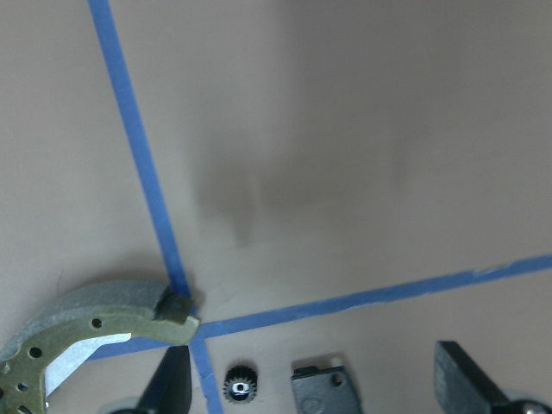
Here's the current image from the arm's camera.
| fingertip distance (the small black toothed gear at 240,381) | 11 cm |
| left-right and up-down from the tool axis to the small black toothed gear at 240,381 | left: 4 cm, then down: 6 cm |
